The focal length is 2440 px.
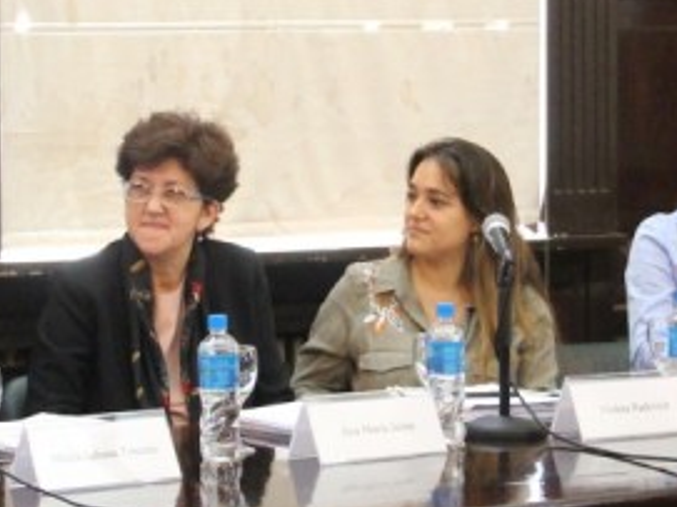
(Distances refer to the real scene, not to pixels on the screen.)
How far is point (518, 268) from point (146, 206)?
0.67 m

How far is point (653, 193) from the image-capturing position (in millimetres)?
6135

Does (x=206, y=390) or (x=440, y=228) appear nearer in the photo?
(x=206, y=390)

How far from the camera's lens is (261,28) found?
5600 mm

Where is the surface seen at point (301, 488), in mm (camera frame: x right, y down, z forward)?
(-49, 305, 3168)

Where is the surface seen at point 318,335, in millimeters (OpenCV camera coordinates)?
(-35, 146, 4334)

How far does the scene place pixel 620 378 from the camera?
3.67m

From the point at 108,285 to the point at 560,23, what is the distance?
6.97 ft

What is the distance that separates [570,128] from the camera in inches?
234

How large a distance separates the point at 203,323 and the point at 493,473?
3.32ft

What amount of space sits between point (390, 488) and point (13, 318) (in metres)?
2.22

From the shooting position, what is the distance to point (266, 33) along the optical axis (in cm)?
561

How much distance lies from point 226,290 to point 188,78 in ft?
4.50

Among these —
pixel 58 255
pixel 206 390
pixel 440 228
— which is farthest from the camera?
pixel 58 255

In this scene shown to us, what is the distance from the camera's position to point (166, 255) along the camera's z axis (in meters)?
4.17

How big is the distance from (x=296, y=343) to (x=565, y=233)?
767mm

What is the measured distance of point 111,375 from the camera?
4097mm

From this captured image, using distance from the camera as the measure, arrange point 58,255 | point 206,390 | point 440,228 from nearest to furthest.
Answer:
point 206,390 → point 440,228 → point 58,255

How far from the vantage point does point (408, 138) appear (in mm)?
5841

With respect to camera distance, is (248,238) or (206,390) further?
(248,238)

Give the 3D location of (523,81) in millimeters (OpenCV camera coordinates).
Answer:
(447, -417, 5942)

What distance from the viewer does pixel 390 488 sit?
10.4 feet

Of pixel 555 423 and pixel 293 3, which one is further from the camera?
pixel 293 3
